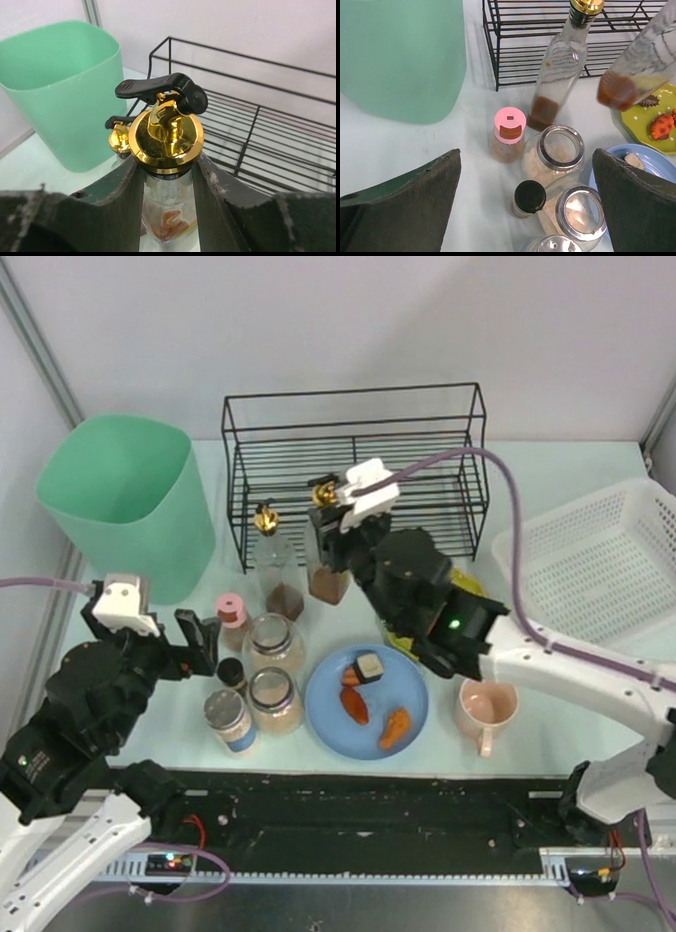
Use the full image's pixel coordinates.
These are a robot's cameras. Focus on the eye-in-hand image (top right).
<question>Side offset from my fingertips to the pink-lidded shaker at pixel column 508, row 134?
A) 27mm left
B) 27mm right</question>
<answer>A</answer>
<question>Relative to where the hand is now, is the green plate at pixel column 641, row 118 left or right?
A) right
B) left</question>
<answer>A</answer>
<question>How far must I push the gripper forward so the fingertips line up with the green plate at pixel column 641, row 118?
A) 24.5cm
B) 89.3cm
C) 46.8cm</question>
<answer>A</answer>
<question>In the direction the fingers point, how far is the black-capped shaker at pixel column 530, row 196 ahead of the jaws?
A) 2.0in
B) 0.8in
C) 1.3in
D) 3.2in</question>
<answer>C</answer>
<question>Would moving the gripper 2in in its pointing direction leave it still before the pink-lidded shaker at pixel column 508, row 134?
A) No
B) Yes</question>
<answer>B</answer>
